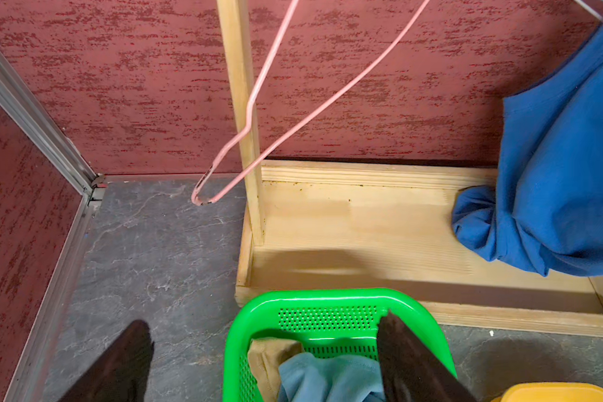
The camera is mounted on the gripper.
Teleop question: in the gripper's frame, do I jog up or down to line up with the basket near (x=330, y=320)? To aim directly at the basket near (x=330, y=320), the end effector must shift, in its own frame, down.
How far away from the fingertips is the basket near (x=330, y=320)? The distance separating the basket from the fingertips is 39.2 cm.
